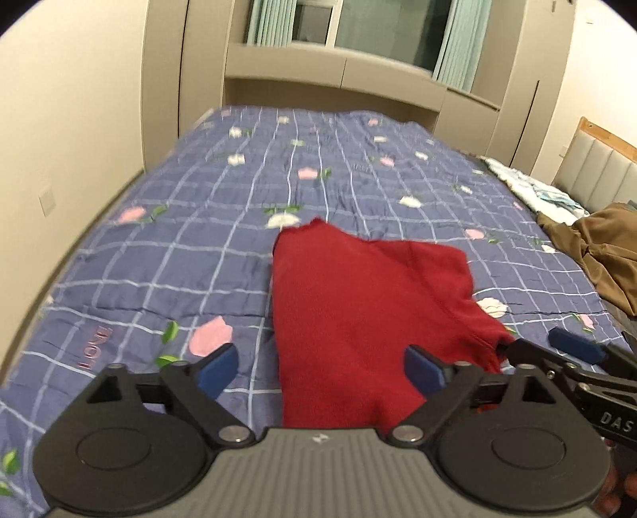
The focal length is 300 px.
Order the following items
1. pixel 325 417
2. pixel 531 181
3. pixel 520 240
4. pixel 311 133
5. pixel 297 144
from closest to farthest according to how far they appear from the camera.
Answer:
pixel 325 417, pixel 520 240, pixel 297 144, pixel 311 133, pixel 531 181

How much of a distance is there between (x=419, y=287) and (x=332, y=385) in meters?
0.157

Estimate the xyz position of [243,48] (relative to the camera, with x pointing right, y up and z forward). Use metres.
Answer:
(-0.456, 1.328, 1.298)

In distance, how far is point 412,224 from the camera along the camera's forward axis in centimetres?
51.7

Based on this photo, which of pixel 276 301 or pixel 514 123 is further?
pixel 514 123

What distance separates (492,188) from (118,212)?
976 millimetres

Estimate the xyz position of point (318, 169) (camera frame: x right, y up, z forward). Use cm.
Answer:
(-0.7, 24.3, 64.6)

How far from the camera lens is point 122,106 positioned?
3.856 feet

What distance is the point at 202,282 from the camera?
319mm

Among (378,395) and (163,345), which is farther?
(163,345)

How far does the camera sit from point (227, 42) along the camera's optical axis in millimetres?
1246

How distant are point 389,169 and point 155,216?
60.0cm

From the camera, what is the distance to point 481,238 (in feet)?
1.660

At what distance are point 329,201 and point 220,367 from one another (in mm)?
448

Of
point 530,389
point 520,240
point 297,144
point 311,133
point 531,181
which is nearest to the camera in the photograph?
point 530,389

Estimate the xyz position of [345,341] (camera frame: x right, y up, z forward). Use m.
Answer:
(0.018, -0.049, 0.219)

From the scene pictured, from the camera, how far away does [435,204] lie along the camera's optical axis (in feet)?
1.968

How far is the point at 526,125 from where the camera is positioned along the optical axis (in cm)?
166.9

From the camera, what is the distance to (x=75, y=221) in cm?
99.5

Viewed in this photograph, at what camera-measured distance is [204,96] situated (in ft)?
4.738

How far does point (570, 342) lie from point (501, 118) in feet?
7.228

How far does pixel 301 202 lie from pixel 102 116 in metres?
1.379
